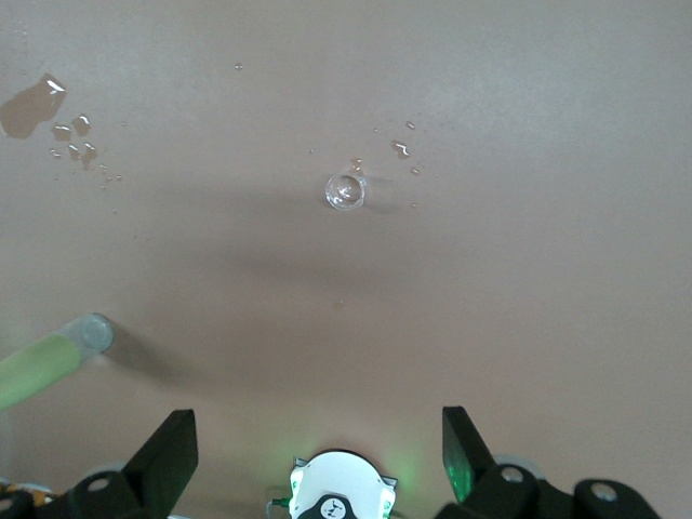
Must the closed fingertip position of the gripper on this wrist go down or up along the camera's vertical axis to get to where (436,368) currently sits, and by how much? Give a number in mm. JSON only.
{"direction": "down", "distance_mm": 112}

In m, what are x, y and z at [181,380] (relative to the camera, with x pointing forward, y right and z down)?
(0.755, -0.303, 0.215)

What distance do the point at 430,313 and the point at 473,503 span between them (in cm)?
56.2

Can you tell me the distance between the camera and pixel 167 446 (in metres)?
0.12

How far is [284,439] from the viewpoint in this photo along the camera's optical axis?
0.76 m

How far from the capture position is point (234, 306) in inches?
27.42

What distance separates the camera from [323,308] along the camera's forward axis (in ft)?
2.21

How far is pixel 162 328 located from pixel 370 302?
14.59 inches

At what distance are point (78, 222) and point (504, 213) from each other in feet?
2.24

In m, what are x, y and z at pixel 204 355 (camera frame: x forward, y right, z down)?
(0.732, -0.252, 0.165)

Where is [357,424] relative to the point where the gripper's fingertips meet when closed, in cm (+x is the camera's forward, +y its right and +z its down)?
(56.0, 2.6, 22.3)

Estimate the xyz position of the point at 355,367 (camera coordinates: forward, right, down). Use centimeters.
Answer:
(69.3, 1.1, 17.5)

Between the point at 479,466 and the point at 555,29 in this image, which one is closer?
the point at 479,466

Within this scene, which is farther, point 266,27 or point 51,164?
point 51,164

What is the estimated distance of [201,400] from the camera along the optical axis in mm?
760

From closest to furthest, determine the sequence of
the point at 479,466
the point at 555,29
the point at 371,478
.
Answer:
the point at 479,466, the point at 555,29, the point at 371,478

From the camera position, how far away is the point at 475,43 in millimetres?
536

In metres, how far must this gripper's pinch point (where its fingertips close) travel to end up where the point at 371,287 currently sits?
0.49

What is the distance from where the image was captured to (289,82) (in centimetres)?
58.5

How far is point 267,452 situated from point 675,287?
2.335ft

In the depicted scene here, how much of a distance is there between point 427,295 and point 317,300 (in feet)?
0.57

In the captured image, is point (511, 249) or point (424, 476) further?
point (424, 476)

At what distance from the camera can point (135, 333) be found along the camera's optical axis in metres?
0.74

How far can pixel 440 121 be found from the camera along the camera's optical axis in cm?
56.8

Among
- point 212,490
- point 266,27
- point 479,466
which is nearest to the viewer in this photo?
point 479,466

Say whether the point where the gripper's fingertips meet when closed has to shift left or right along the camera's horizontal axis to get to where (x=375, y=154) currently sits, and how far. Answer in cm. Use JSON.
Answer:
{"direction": "right", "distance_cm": 4.9}

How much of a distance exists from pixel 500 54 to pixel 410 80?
11.7 cm
